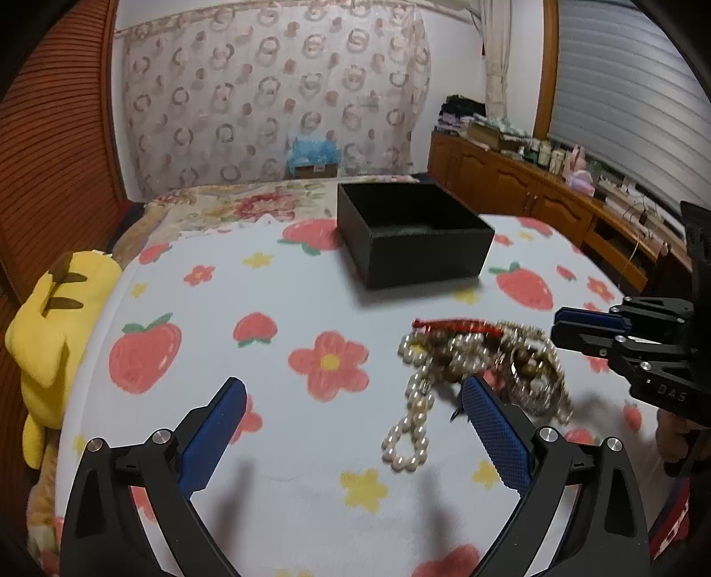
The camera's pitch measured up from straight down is 50°.
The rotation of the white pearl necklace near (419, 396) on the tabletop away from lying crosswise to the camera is 78°.
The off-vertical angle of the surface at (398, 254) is 1°.
